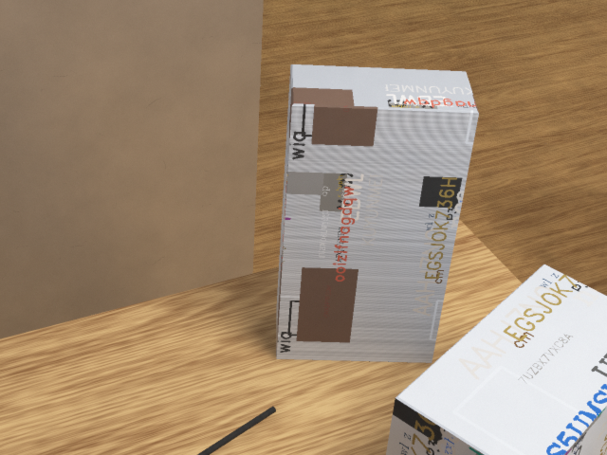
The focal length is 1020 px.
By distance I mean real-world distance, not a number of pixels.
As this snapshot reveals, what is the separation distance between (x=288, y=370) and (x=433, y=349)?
0.081 m

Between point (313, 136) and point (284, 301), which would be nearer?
point (313, 136)

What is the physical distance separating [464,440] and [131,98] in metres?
0.589

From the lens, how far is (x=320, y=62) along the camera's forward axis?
235.8 cm

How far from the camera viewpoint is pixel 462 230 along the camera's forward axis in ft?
2.216

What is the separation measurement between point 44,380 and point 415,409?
215mm

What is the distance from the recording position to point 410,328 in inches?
21.92

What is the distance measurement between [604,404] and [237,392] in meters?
0.195

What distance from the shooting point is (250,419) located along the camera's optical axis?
0.533 m

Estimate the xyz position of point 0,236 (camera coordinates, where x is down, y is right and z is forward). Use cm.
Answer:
(0.8, -28.4, 95.4)

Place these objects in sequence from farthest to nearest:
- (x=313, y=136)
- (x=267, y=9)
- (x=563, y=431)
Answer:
(x=267, y=9) → (x=313, y=136) → (x=563, y=431)

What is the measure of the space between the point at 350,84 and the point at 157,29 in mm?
455

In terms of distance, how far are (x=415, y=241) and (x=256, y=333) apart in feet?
0.391

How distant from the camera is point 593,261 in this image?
1.820 m

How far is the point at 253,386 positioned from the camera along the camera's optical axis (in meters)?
0.552

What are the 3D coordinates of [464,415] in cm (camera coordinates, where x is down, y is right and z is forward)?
(8.1, 6.9, 43.8)

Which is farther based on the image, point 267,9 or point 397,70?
point 267,9

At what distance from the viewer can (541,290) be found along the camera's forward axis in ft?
1.667

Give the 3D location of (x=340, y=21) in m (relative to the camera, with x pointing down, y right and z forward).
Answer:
(-0.513, 0.093, 2.535)

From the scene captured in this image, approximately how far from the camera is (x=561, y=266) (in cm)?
180.1

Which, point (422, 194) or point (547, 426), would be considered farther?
point (422, 194)

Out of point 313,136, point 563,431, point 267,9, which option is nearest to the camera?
point 563,431

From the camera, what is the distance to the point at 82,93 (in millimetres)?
906
